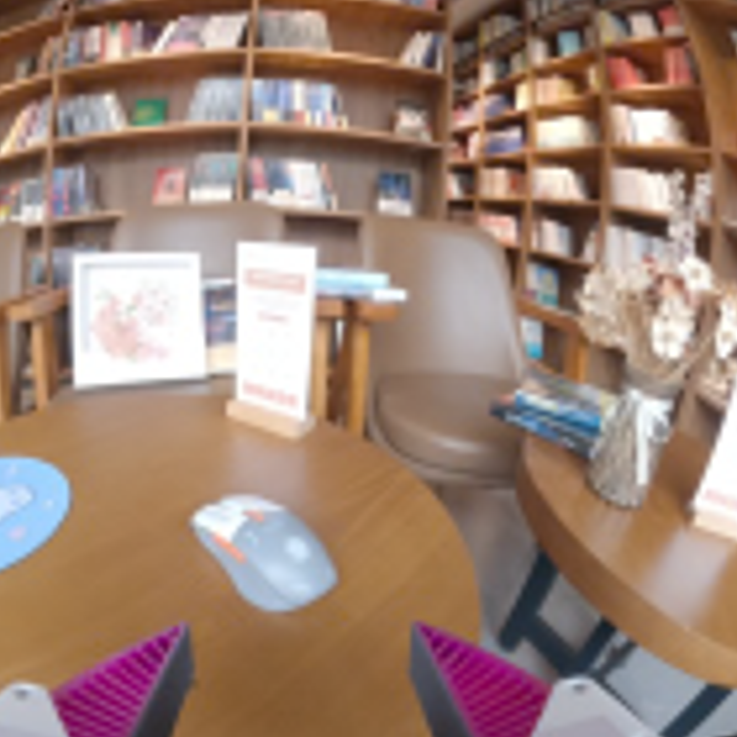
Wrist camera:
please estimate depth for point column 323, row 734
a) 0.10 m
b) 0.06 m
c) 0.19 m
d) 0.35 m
c

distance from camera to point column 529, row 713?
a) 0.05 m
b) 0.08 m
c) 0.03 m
b

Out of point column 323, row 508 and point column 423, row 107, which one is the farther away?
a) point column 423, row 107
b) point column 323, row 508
a

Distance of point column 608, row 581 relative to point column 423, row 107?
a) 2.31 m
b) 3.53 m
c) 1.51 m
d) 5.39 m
a

